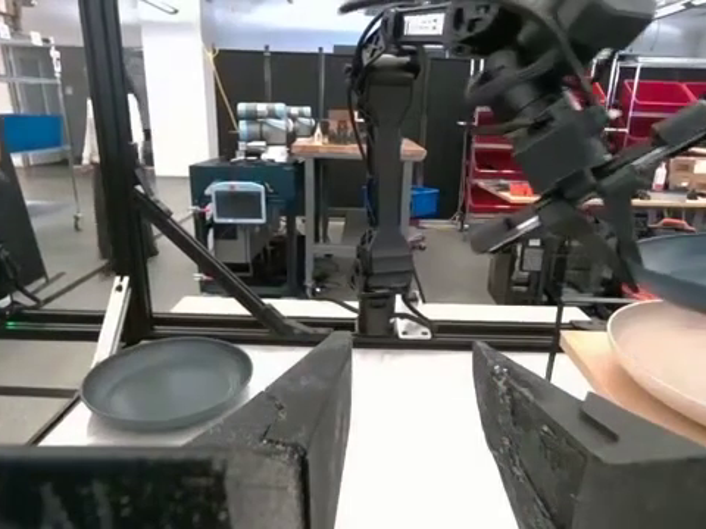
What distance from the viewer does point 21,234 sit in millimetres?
2970

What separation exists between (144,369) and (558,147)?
1.802 ft

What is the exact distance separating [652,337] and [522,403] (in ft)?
1.316

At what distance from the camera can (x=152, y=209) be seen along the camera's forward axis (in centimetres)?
65.9

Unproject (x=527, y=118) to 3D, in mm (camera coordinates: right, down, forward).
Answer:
(133, -111, 359)

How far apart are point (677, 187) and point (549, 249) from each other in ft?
3.444

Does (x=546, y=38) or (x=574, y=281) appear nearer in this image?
(x=546, y=38)

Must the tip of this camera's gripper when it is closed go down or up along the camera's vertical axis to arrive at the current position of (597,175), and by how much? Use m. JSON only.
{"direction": "up", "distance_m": 0.084}

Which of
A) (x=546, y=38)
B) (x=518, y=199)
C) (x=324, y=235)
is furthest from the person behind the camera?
(x=324, y=235)

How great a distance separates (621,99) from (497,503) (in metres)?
4.080

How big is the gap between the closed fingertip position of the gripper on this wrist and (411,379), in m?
0.540

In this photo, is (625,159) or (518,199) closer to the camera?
(625,159)

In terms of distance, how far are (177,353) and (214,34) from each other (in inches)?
182.01

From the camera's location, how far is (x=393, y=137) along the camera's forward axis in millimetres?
630

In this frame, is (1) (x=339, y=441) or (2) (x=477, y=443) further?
(2) (x=477, y=443)

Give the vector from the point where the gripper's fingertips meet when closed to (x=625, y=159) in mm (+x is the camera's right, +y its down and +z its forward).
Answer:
(183, -94, 226)

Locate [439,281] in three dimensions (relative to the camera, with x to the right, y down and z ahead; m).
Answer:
(0.586, 0.116, 3.222)

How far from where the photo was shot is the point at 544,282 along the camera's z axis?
111.12 inches

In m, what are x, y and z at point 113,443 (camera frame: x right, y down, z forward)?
(-0.250, 0.187, 0.497)

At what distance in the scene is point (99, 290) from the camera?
3.035 metres

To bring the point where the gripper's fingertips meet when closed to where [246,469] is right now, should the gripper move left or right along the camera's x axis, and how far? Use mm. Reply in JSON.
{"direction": "left", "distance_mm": 21}

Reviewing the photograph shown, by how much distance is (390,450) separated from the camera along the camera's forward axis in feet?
1.637

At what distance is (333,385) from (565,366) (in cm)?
66.3

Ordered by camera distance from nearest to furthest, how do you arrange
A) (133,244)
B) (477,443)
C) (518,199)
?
1. (477,443)
2. (133,244)
3. (518,199)

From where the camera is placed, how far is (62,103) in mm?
3706

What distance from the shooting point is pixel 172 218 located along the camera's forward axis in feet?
2.214

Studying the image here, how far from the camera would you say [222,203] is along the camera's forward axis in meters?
2.571
